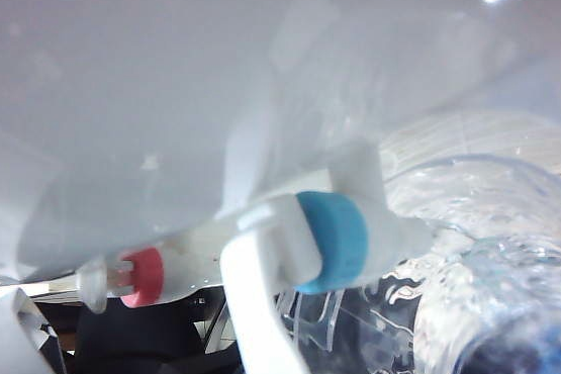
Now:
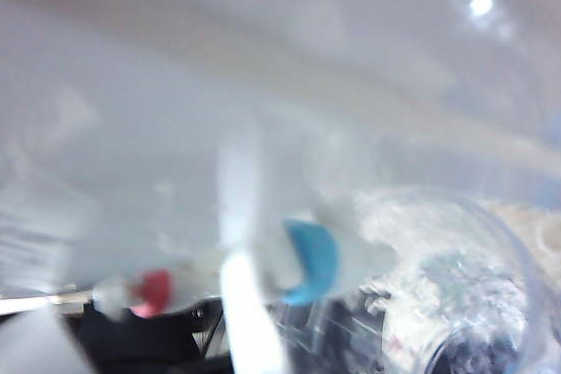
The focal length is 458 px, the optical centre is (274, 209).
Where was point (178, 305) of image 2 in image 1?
[173, 295]
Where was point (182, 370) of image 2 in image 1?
[177, 369]
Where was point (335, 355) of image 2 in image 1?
[351, 352]
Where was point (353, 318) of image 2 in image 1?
[370, 310]
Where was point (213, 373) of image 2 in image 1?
[212, 372]
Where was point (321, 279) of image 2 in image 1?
[347, 261]
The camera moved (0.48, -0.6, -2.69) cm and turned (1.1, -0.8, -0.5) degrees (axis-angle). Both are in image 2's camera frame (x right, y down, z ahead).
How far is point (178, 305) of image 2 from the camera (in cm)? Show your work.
Match in image 1: (173, 295)
Lens distortion: small
With the camera's turn undone = (173, 295) rotated by (-1.1, 0.8, 0.5) degrees = (179, 303)
Shift in y = 303 − 305 = -2 px, too small to triangulate
Depth by eye ≈ 21.6 cm
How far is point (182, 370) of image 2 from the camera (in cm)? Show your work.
Match in image 1: (177, 369)
Lens distortion: small
With the camera's turn undone = (177, 369) rotated by (-1.1, 0.8, 0.5) degrees = (182, 378)
Shift in y = 378 − 370 = 8 px, too small to triangulate
Depth by eye ≈ 19.5 cm
